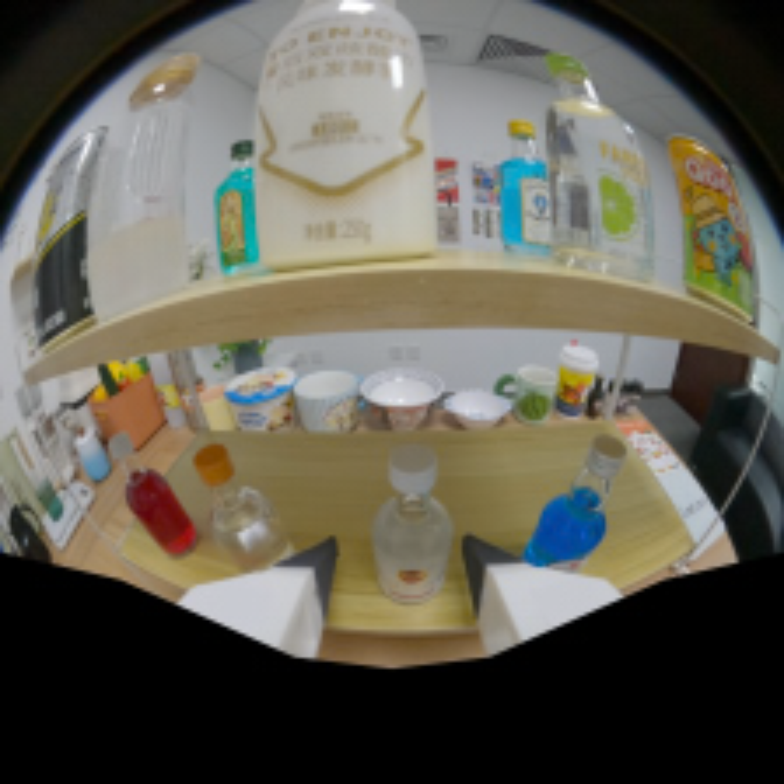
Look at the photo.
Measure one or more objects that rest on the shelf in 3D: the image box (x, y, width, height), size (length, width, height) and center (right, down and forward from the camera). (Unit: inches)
clear bottle with white cap: [374, 444, 81, 158]; [1.3, 1.1, 3.9]; [0.4, 2.9, 5.1] in
blue liquid bottle: [522, 434, 104, 136]; [1.5, 0.9, 3.9]; [3.6, 2.8, 4.9] in
clear bottle with orange cap: [192, 444, 102, 126]; [1.4, 0.9, 3.8]; [-2.9, 3.0, 5.3] in

